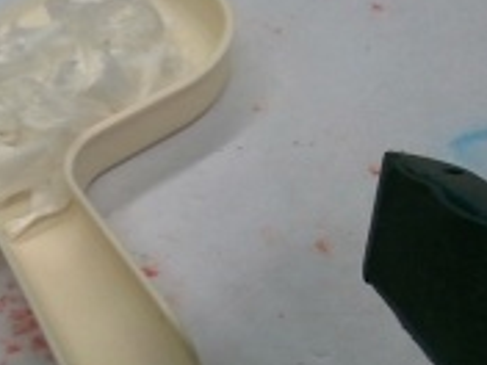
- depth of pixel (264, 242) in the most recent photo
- The estimated depth of pixel (264, 242) in the most recent photo from the camera is 164 mm.
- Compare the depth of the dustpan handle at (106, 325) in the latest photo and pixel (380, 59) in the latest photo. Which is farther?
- Measured from the camera, the farther of the dustpan handle at (106, 325) in the latest photo and pixel (380, 59) in the latest photo is pixel (380, 59) in the latest photo.
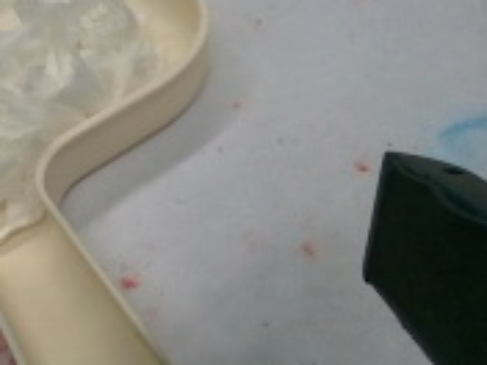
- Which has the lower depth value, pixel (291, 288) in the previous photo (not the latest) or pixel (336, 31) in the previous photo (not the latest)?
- Pixel (291, 288) in the previous photo (not the latest) and pixel (336, 31) in the previous photo (not the latest) differ in depth, and the closer of them is pixel (291, 288) in the previous photo (not the latest).
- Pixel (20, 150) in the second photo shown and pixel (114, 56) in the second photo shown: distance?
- The distance separating pixel (20, 150) in the second photo shown and pixel (114, 56) in the second photo shown is roughly 40 mm.
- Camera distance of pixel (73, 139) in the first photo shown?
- From where the picture was taken, pixel (73, 139) in the first photo shown is about 161 mm away.
